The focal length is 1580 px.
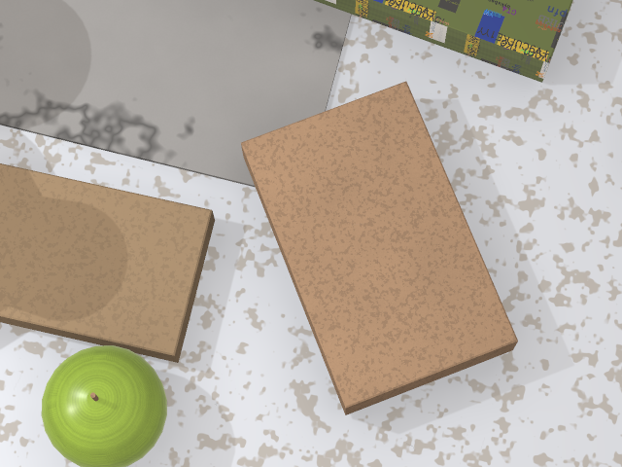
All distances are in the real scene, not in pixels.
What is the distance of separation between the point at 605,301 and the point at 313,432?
0.551 ft

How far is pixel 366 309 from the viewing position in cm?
79.9

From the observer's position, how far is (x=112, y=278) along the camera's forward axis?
0.814 meters

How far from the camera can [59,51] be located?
86.6 cm

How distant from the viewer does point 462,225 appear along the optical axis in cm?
81.0

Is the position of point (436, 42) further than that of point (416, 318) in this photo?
Yes

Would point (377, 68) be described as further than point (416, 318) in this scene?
Yes

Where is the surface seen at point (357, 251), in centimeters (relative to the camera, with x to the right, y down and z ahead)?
(2.4, 0.9, 80.7)

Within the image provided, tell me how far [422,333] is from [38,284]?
199 mm

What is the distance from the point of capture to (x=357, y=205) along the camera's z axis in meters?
0.813

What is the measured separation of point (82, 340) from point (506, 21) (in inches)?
10.97

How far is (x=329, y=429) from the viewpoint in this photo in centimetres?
81.3

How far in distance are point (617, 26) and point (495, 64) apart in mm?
73

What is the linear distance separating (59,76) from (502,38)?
241 mm

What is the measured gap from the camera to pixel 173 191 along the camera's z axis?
2.780 ft

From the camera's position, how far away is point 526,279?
831 millimetres

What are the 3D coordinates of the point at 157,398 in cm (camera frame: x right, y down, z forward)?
(-7.5, 8.1, 77.6)

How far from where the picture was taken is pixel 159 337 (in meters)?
0.805

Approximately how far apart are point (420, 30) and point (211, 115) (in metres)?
0.122

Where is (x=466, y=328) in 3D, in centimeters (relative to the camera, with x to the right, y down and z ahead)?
(7.9, 4.8, 79.5)
